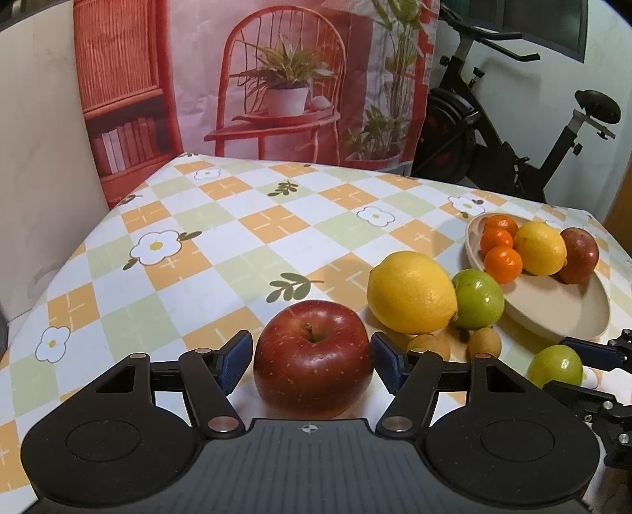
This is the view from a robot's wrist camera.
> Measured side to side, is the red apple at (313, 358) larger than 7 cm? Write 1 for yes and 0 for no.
0
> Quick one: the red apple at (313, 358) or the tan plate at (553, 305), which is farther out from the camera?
the tan plate
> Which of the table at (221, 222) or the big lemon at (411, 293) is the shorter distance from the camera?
the big lemon
